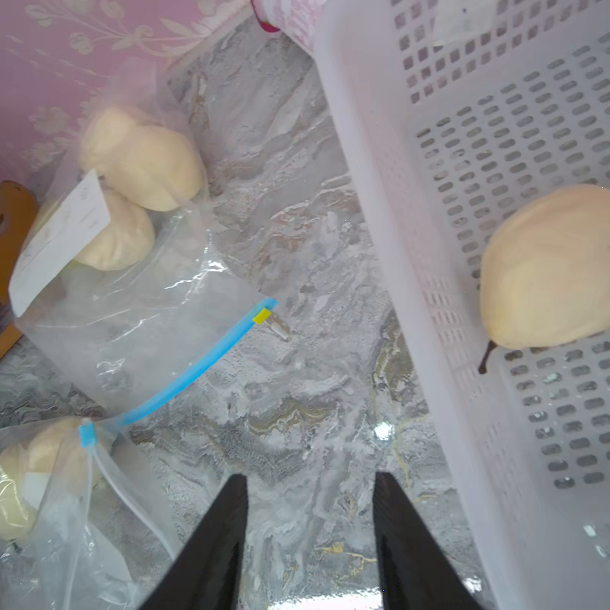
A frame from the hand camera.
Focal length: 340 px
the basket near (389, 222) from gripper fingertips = 121 millimetres
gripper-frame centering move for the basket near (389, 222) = 39 millimetres right / 44 millimetres up
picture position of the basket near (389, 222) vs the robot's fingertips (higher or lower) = higher
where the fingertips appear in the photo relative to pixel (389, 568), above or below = above
